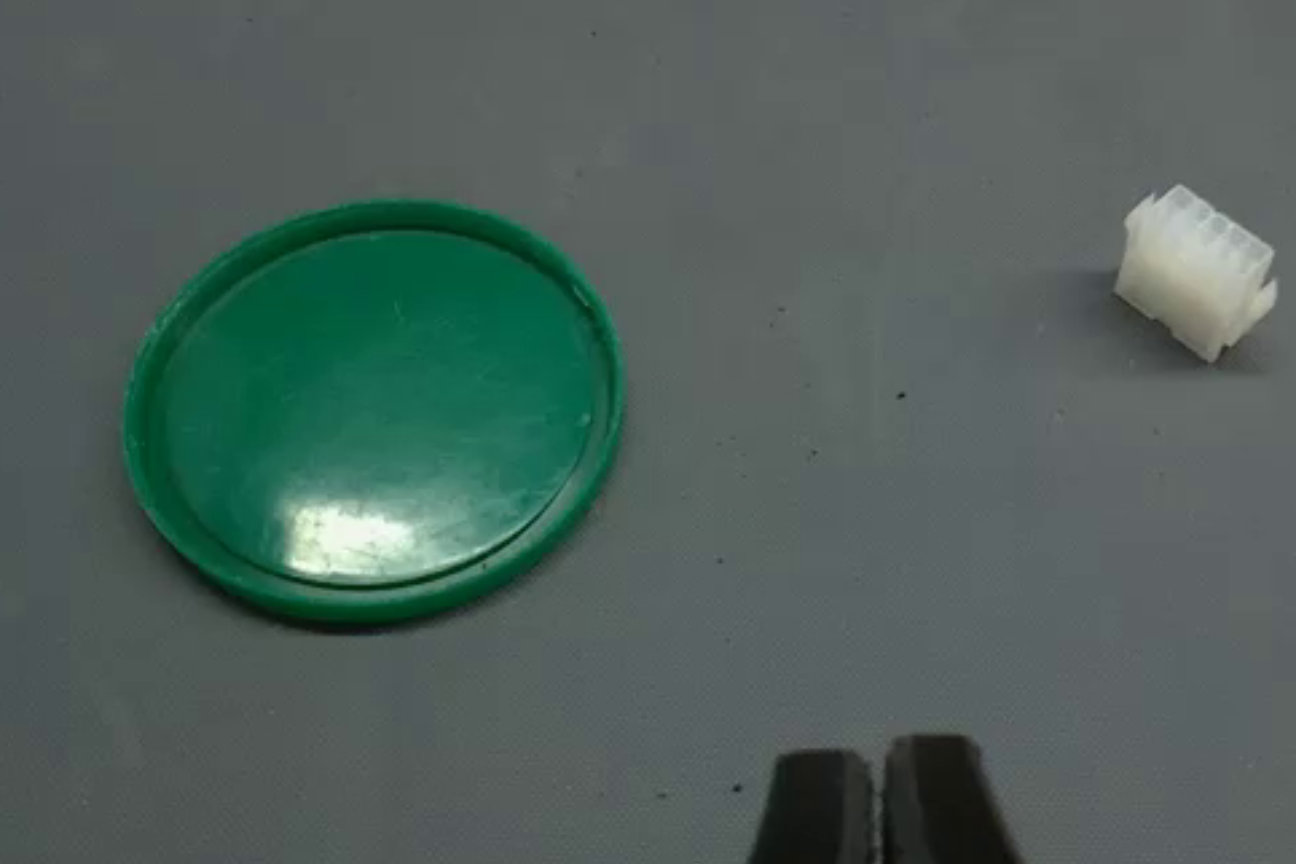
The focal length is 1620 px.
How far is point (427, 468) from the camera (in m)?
0.285
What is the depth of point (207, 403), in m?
0.290
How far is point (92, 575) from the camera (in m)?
0.276
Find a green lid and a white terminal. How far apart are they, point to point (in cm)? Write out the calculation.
Green lid: pixel (374, 403), depth: about 29.2 cm
White terminal: pixel (1195, 269), depth: about 29.6 cm
Offset across the image: about 15.0 cm
Depth offset = 29.6 - 29.2 = 0.4 cm
Distance = sqrt(offset across the image^2 + depth offset^2) = sqrt(15.0^2 + 0.4^2) = 15.0 cm
